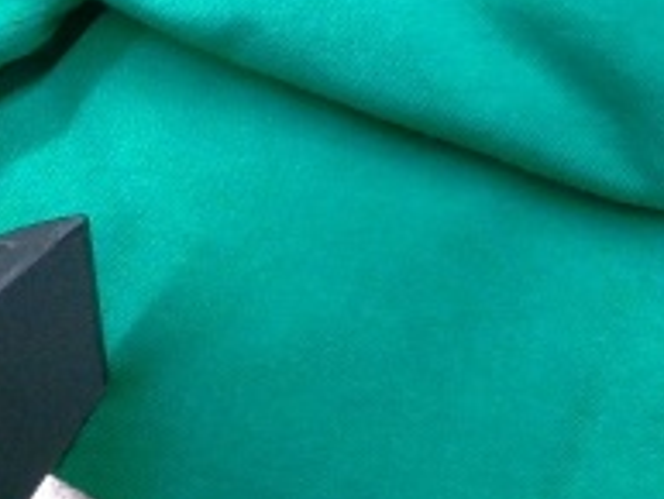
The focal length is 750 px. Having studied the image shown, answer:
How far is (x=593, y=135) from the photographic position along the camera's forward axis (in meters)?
0.08

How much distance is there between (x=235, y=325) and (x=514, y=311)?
3.3cm

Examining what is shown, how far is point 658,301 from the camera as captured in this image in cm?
8.6

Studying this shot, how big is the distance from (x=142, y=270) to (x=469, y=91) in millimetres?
45

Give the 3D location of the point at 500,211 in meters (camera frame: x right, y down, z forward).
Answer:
(0.021, -0.005, 0.092)

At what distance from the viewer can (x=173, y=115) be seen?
100 millimetres

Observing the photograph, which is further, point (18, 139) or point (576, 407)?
point (18, 139)

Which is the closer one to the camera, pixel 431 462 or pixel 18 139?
pixel 431 462

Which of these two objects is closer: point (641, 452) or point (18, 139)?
point (641, 452)

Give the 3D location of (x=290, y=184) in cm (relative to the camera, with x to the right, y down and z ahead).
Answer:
(-0.5, -0.8, 9.5)

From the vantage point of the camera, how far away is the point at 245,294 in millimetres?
91

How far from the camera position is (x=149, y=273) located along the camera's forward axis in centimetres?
9.4

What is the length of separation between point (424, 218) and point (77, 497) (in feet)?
0.17

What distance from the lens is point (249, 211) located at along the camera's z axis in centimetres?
9.4

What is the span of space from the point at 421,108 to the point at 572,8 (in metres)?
0.02

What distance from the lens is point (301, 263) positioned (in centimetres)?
9.2

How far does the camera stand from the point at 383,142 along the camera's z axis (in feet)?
0.32

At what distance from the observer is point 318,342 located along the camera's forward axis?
0.09 meters

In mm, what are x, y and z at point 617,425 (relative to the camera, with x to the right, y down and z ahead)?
(32, 19, 82)
